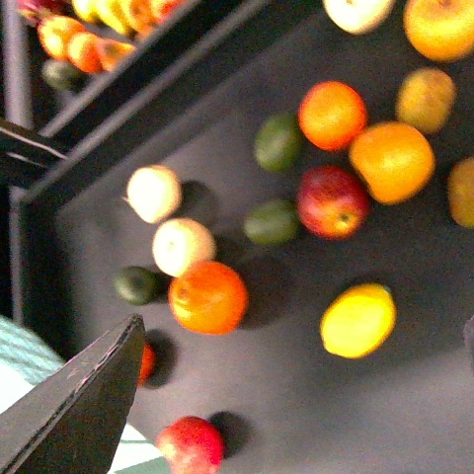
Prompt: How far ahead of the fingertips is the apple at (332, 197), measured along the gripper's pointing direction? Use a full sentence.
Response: Measured along the approach axis, the fingertips are short of the apple at (332, 197) by 12.4 inches.

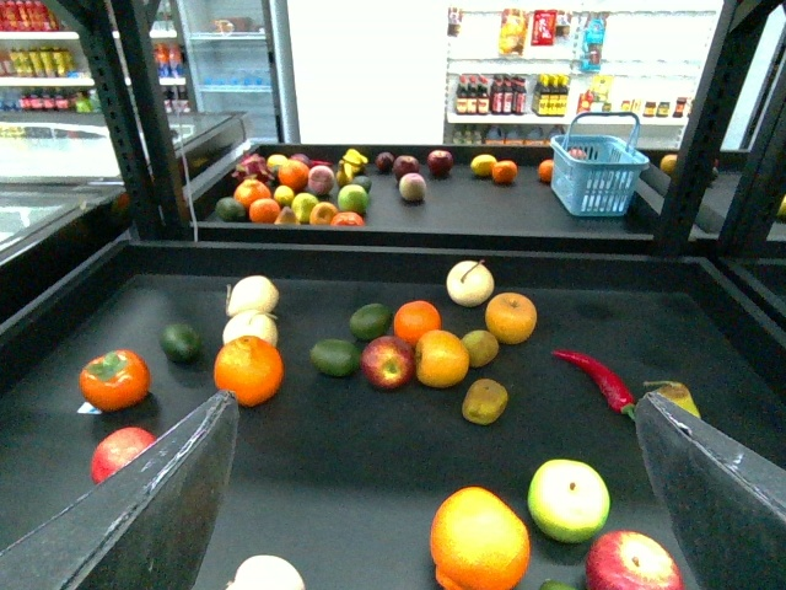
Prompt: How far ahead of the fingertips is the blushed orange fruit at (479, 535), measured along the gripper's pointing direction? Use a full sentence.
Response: Measured along the approach axis, the fingertips are short of the blushed orange fruit at (479, 535) by 8.3 inches.

